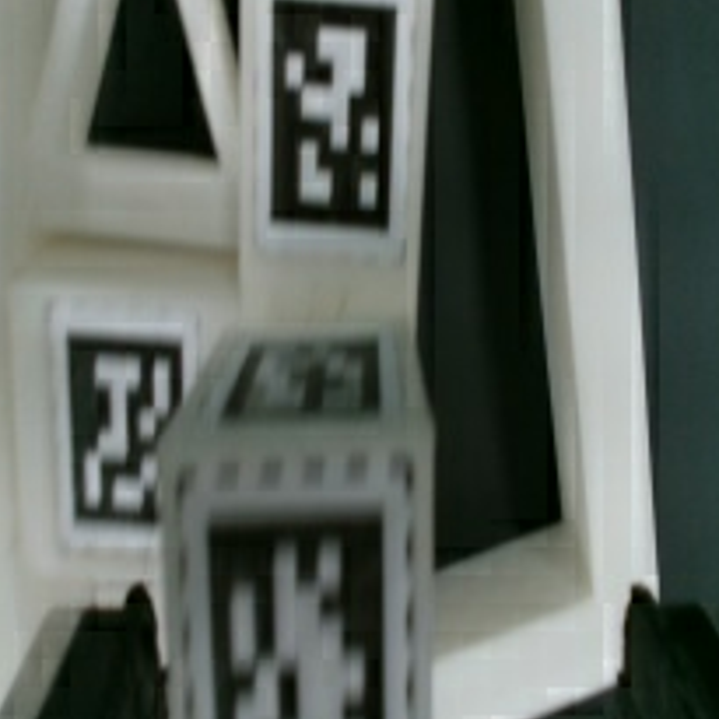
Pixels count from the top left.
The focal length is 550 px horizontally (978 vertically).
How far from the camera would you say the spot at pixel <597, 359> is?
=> Maybe 0.168 metres.
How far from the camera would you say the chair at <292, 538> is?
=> Maybe 0.062 metres.
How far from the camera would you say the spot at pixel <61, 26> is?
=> Maybe 0.094 metres.
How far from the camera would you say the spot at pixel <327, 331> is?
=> Maybe 0.094 metres.
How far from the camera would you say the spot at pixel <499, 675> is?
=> Maybe 0.186 metres.
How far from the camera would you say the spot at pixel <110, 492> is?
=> Maybe 0.099 metres.
